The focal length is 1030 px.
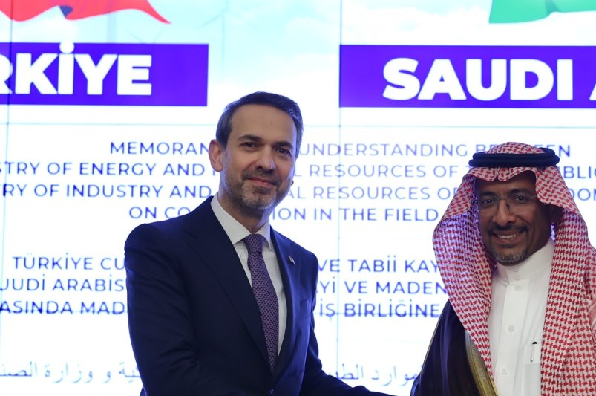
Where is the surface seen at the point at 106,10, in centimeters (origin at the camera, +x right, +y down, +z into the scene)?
(-71, -70, 400)

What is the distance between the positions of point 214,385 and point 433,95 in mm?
1874

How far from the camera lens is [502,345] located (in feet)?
7.74

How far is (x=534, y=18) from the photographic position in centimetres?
384

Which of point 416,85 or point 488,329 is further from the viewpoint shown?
point 416,85

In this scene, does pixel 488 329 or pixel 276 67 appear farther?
pixel 276 67

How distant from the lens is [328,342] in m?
3.74

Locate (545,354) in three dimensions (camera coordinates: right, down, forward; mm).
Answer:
(550, 347, 2242)

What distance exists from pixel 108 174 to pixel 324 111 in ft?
2.71

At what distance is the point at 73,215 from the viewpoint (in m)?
3.88

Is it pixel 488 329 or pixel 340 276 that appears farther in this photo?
pixel 340 276

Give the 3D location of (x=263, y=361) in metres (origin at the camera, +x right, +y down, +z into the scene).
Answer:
(-0.08, 0.38, 2.38)

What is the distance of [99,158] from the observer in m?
3.90

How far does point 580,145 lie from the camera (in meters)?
3.74

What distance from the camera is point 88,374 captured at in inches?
149

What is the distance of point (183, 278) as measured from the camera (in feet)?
7.97

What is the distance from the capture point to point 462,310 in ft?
7.77

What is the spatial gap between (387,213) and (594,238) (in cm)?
76

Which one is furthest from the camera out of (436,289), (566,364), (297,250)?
(436,289)

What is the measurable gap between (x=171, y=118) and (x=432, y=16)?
1043 mm

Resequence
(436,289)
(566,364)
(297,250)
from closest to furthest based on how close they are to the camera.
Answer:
(566,364)
(297,250)
(436,289)

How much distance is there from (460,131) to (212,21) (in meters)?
1.01

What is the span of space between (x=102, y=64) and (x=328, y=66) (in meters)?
0.84
